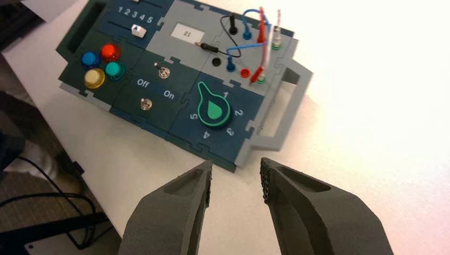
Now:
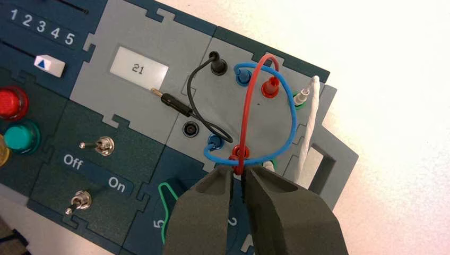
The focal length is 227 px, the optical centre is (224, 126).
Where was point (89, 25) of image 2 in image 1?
[162, 13]
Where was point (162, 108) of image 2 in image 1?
[200, 52]
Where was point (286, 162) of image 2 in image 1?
[272, 78]
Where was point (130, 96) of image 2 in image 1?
[181, 47]
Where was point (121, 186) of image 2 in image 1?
[172, 95]
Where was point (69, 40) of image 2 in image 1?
[149, 20]
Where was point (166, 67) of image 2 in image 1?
[203, 32]
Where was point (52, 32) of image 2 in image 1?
[140, 17]
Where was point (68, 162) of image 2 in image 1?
[140, 83]
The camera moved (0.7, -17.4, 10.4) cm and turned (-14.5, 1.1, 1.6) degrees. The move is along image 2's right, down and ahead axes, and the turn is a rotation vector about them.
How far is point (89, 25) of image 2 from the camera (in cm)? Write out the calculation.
Same point in image 1: (162, 13)
Lens distortion: small
Corrected for the turn = (162, 13) rotated by (14.5, -1.1, -1.6) degrees = (141, -70)
Shift in y = -70 − 25 = -95 px
Pixels from centre = -70 − 126 = -196 px
Depth = (focal length × move down − pixels from centre × move ahead) / shift = (227 × (-17.4) − (-196) × 10.4) / (-95) = (-3949.8 − (-2038.4)) / (-95) = -1911.4 / (-95) = 20.1 cm
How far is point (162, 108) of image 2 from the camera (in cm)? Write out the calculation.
Same point in image 1: (200, 52)
Lens distortion: small
Corrected for the turn = (200, 52) rotated by (14.5, -1.1, -1.6) degrees = (189, -18)
Shift in y = -18 − 108 = -126 px
Pixels from centre = -18 − 126 = -144 px
Depth = (focal length × move down − pixels from centre × move ahead) / shift = (227 × (-17.4) − (-144) × 10.4) / (-126) = (-3949.8 − (-1497.6)) / (-126) = -2452.2 / (-126) = 19.5 cm
